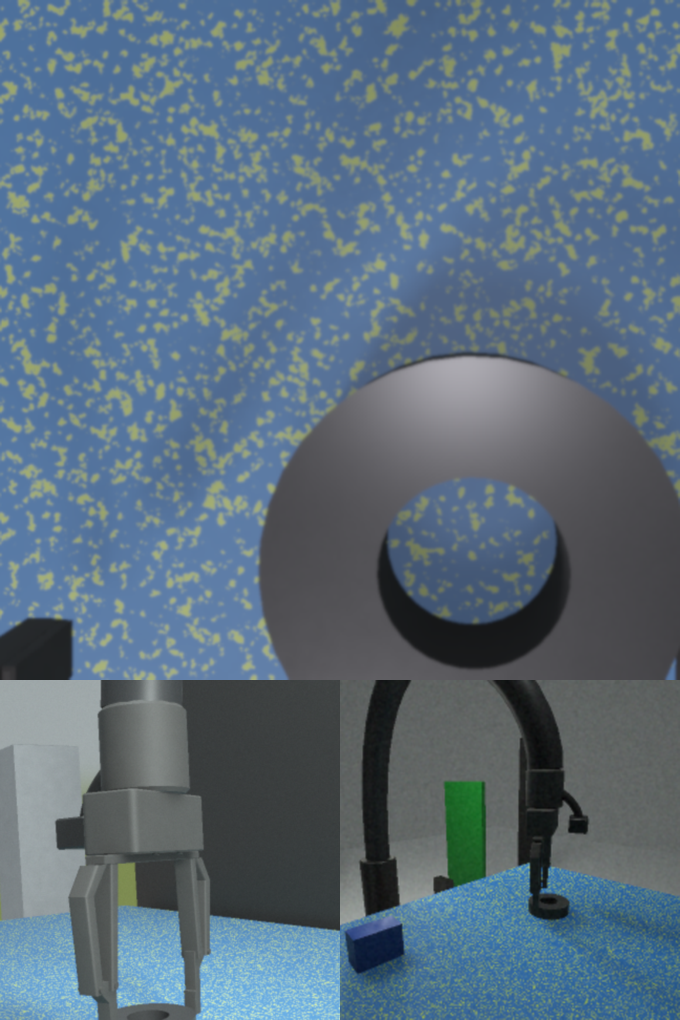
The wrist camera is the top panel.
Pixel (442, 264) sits 5.6 in from the camera.
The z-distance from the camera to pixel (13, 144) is 6.0 in.
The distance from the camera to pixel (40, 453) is 6.1 in.
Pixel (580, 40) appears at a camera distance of 5.4 in.
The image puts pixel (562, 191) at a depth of 5.4 in.
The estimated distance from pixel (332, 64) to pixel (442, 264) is 1.7 in.
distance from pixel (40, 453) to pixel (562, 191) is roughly 4.4 in
